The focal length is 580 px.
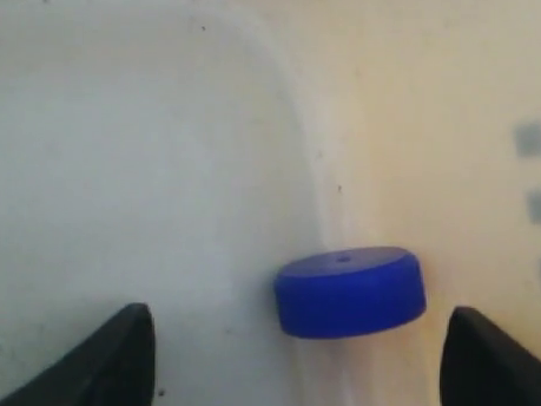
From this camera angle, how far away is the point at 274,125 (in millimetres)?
139

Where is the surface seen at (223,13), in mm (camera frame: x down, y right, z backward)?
(-44, -11, -136)

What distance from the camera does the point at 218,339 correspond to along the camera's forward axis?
130 mm

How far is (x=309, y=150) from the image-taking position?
141 millimetres

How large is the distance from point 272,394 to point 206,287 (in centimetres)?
2.9

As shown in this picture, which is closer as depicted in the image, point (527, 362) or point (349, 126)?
point (527, 362)

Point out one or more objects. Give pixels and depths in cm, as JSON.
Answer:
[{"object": "blue-capped tube", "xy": [350, 292], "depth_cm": 11.4}]

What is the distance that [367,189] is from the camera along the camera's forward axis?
0.137 m

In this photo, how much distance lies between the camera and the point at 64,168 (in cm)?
12.2

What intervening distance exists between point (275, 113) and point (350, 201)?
0.092 feet

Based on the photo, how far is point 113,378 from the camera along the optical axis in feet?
0.308

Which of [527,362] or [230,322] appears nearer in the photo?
[527,362]

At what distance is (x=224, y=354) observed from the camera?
0.130 m

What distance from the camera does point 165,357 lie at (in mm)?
126

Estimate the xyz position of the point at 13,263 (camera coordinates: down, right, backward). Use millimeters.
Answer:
(12, -50, -118)

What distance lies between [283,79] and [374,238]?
0.044 m
